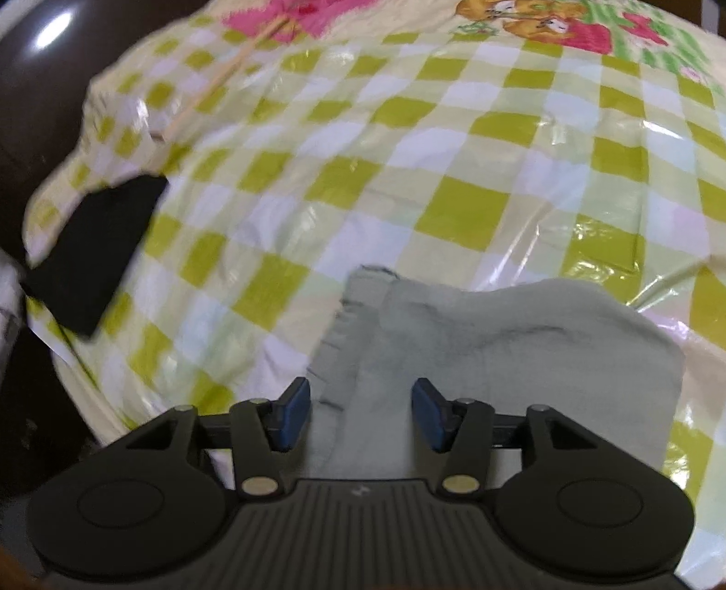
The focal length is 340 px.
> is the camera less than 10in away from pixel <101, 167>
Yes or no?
No
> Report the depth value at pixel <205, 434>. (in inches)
3.2in
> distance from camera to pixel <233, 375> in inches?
9.0in
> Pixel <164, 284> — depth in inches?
12.5in
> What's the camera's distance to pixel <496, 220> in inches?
8.5in
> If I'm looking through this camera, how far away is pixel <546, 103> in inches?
10.4in
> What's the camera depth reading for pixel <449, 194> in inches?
9.4in
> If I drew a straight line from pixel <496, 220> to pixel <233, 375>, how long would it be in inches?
8.4in
